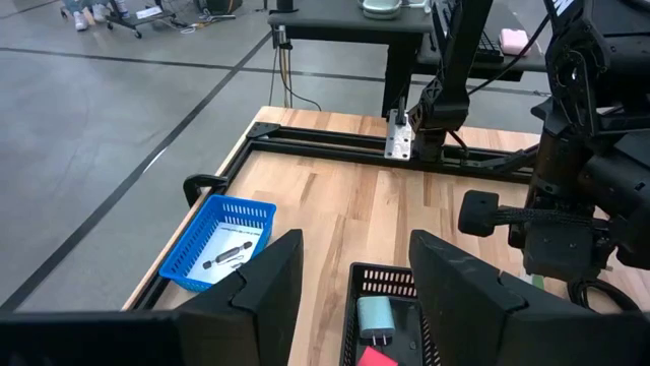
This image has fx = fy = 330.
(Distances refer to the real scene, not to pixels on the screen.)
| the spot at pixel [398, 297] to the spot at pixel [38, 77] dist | 388.0 centimetres. |
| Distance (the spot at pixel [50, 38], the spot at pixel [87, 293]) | 371.7 centimetres. |
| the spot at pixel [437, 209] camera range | 58.1 centimetres. |
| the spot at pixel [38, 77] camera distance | 296.0 centimetres. |
